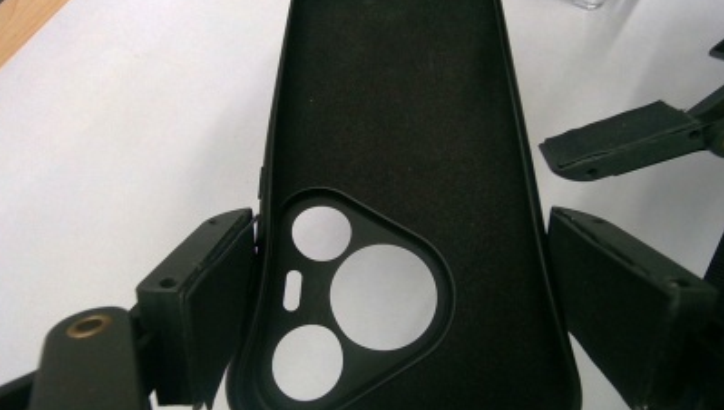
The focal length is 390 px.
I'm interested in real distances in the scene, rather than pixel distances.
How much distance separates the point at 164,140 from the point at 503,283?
0.26 m

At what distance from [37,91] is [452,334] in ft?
1.22

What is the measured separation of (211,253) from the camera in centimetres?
7.4

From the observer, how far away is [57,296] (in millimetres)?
246

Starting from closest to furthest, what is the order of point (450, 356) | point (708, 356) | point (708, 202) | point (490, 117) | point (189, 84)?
point (708, 356), point (450, 356), point (490, 117), point (708, 202), point (189, 84)

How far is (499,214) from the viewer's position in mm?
93

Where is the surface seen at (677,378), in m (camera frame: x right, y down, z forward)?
(0.050, 0.027, 0.062)

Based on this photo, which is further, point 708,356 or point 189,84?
point 189,84

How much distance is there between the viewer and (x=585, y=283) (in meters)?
0.08

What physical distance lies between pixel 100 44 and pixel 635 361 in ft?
1.28

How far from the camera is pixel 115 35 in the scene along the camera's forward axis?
31.5cm

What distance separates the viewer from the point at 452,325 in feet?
0.28

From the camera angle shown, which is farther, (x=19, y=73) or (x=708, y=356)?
(x=19, y=73)

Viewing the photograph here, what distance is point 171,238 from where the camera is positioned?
252 millimetres

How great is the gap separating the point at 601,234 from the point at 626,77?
0.24m

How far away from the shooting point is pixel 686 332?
2.35 inches

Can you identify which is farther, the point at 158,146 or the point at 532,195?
the point at 158,146

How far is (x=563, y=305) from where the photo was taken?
8.4 cm

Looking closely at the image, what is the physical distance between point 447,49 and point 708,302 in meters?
0.09

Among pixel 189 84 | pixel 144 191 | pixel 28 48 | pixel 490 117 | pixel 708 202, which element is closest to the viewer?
pixel 490 117

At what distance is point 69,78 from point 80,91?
1.8cm

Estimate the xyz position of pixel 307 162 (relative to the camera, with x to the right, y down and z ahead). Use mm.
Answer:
(-14, -11, 104)

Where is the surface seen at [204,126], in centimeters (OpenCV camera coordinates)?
(-11.3, -5.6, 27.8)
